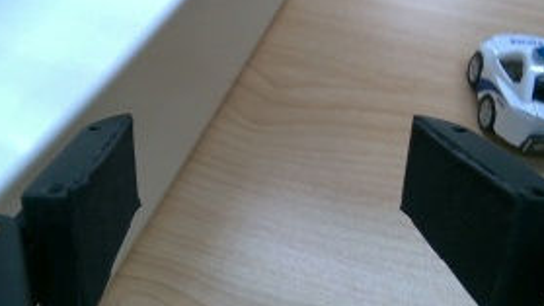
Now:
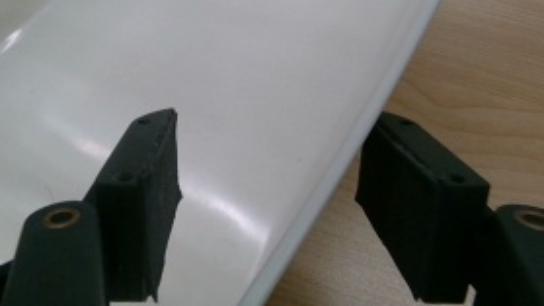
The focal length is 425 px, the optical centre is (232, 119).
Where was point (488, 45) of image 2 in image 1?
[326, 36]
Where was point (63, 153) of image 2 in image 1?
out of view
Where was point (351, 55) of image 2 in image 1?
hidden
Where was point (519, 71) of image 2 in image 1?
[348, 55]
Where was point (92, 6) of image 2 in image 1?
out of view
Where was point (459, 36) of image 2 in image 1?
[303, 29]
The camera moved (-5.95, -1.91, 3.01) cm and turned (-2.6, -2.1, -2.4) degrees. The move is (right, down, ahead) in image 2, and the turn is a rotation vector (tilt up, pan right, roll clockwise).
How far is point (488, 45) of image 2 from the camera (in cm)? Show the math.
In image 1: (326, 36)
Lens distortion: small
Without the rotation = (326, 36) rotated by (2.6, 2.1, 2.4) degrees = (347, 19)
Parallax in x = 347 - 488 = -141 px
Pixels from centre = 347 - 232 = 115 px
Depth = (focal length * move right - pixels from centre * move ahead) / parallax = (425 * (-5.95) - 115 * 3.01) / (-141) = (-2528.75 - 346.15) / (-141) = -2874.9 / (-141) = 20.4 cm
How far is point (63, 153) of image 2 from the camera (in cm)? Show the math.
In image 1: out of view, so can't triangulate
Depth by eye: about 18.8 cm
